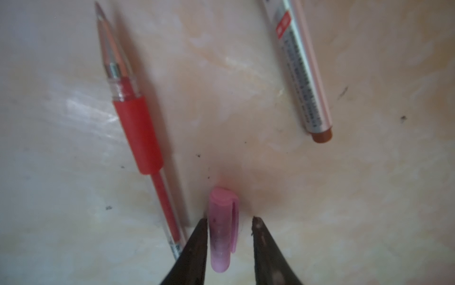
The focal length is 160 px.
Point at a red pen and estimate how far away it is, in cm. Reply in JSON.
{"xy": [128, 100], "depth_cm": 5.6}
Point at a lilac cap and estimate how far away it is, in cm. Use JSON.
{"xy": [223, 200], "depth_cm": 8.4}
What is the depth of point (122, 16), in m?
0.052
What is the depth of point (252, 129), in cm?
7.7
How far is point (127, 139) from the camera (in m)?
0.062
